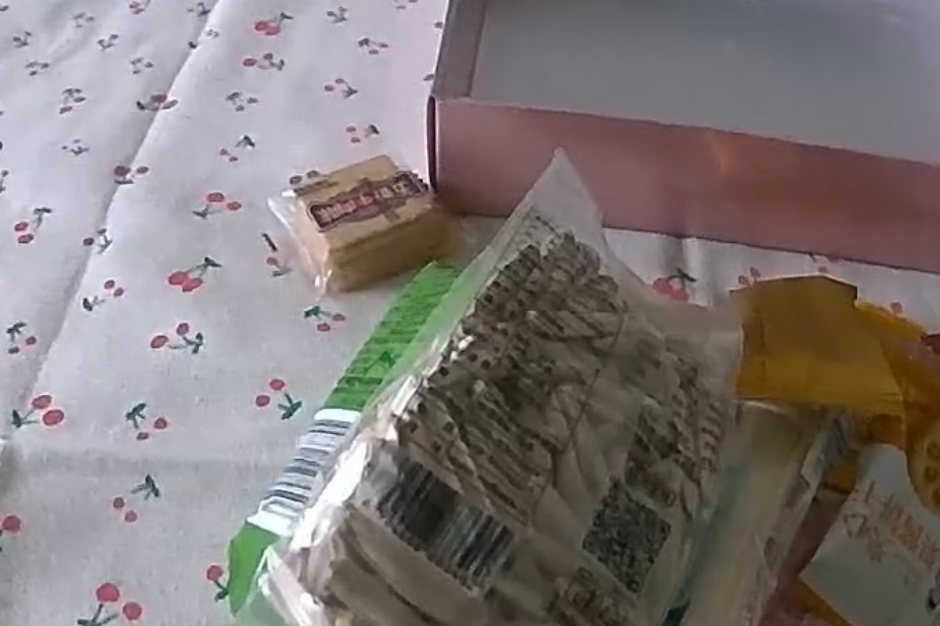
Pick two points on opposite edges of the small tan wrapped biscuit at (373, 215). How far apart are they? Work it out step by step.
Physical size ≈ 4.5 cm
Opposite edges: (296, 255), (429, 188)
Apparent size = sqrt((429 - 296)^2 + (255 - 188)^2) = 149 px
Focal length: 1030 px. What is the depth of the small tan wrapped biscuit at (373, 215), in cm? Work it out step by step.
Depth = focal length * physical size / apparent size = 1030 * 4.5 / 149 = 31.1 cm
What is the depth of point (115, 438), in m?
0.281
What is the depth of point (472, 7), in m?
0.360
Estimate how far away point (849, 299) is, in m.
0.265
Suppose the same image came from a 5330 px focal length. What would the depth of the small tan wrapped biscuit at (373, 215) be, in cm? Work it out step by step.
Depth = focal length * physical size / apparent size = 5330 * 4.5 / 149 = 161.0 cm
